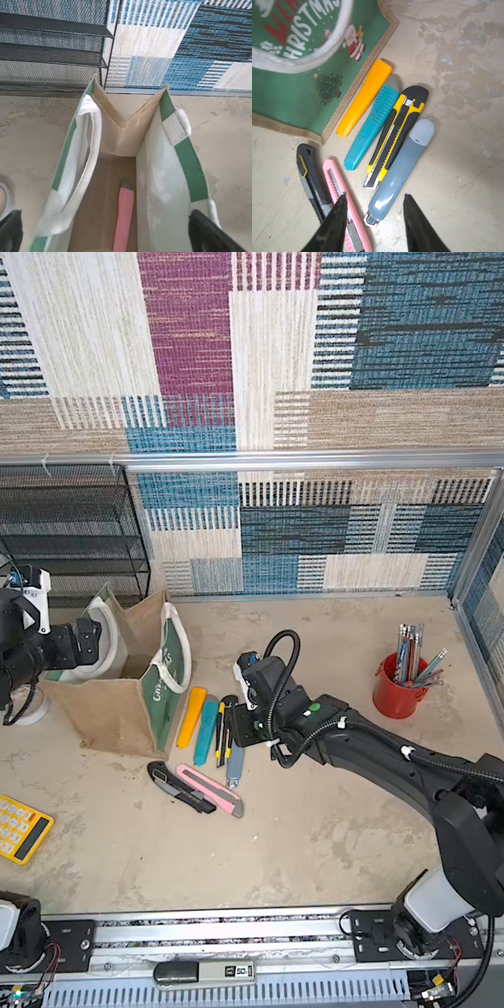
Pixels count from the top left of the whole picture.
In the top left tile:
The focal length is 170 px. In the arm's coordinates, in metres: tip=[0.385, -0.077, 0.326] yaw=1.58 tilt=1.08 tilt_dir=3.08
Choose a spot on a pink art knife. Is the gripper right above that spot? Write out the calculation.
Pink art knife: at (123, 223)
Spot straight below the gripper: (87, 238)
Offset right in the image ≈ 0.075 m
Offset up in the image ≈ 0.024 m
Image right, in the arm's axes = (cos(yaw), sin(yaw)) = (cos(1.58), sin(1.58)) = (-0.009, 1.000)
Image up, in the arm's axes = (-sin(yaw), cos(yaw)) = (-1.000, -0.009)
Move = offset right · image right + offset up · image up = 0.075 · (-0.009, 1.000) + 0.024 · (-1.000, -0.009) = (-0.025, 0.075) m
Target = tip + move = (0.385, -0.077) + (-0.025, 0.075) = (0.360, -0.002) m
Length of the move = √((-0.025)² + 0.075²) = 0.079 m
Lined up (within 0.02 m)? 0.079 ≥ 0.02, so no
